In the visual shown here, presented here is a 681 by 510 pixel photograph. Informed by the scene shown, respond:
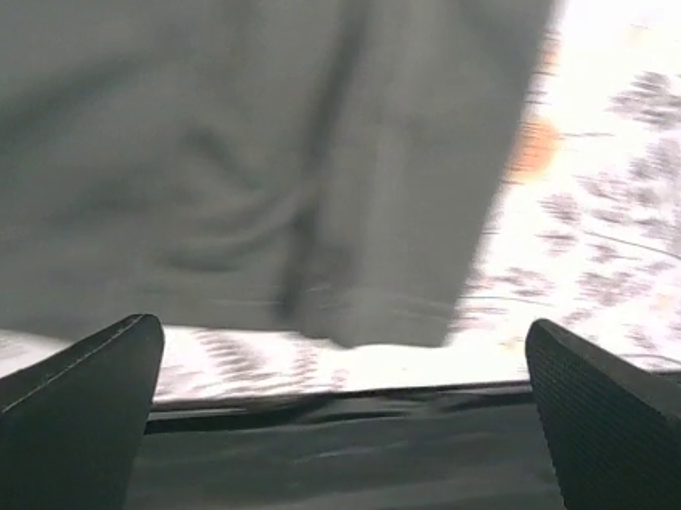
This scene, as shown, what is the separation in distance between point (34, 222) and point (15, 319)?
36mm

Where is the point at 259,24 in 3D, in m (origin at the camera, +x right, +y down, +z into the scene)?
(-0.026, -0.073, 0.199)

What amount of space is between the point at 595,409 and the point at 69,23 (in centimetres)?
16.9

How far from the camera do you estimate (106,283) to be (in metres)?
0.216

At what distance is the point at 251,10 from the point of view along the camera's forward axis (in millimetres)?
196

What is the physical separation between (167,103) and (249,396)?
0.123m

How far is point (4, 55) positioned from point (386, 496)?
0.838 feet

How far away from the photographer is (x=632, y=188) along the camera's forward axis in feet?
0.952

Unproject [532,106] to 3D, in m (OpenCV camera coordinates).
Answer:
(0.077, -0.059, 0.251)

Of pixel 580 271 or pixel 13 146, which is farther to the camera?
pixel 580 271

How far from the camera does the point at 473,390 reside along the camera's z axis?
12.09 inches

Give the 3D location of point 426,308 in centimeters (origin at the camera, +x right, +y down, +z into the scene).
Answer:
(3.7, 2.3, 27.4)

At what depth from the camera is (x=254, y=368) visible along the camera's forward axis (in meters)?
0.254

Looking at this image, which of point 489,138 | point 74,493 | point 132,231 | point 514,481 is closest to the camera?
point 74,493

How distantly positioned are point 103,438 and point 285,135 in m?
0.128

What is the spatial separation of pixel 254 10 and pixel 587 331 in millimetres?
228

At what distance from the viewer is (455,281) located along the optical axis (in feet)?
0.898

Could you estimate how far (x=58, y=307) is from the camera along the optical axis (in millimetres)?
213

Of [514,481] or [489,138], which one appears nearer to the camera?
[489,138]

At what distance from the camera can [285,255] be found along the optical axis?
237 millimetres

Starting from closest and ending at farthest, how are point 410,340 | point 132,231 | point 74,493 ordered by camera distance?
1. point 74,493
2. point 132,231
3. point 410,340

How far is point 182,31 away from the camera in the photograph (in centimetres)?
19.1

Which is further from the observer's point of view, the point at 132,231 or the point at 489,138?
the point at 489,138
